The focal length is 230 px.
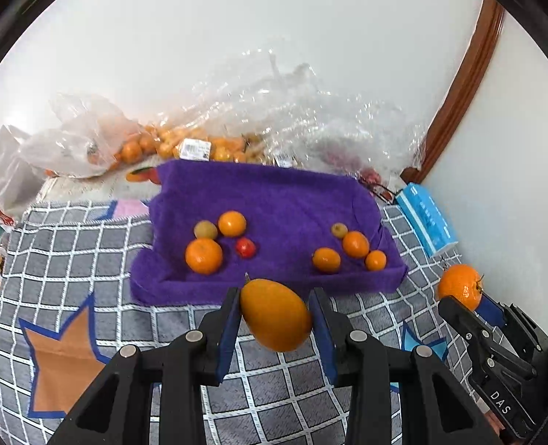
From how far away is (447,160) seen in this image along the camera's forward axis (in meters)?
0.526

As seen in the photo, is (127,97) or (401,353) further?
(127,97)

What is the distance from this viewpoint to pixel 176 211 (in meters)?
0.266

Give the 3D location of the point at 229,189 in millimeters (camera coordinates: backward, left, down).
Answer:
(-343, 69, -51)

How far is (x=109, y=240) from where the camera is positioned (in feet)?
0.766

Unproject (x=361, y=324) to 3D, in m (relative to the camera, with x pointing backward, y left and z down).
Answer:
(-0.252, -0.113, 0.129)

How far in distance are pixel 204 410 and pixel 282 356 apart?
3.90 inches

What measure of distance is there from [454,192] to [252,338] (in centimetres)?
67.1

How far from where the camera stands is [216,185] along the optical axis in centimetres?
33.6

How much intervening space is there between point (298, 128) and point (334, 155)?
8.4 cm

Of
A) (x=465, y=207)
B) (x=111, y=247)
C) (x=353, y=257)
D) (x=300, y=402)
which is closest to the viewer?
(x=300, y=402)

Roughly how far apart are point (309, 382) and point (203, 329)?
0.584 ft

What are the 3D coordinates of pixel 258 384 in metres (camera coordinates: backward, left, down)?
(-0.177, 0.016, 0.157)

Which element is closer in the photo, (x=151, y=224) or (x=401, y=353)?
(x=401, y=353)

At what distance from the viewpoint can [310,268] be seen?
28.7cm

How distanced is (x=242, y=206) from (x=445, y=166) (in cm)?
62.8

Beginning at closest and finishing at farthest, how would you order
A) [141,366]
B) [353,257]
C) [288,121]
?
[141,366]
[353,257]
[288,121]

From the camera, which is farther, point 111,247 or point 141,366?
point 111,247

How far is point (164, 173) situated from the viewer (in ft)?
0.994

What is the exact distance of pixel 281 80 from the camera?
362 millimetres

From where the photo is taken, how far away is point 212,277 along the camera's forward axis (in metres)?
0.241

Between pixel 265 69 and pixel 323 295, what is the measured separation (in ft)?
1.129

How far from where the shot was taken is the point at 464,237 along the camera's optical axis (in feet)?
1.567
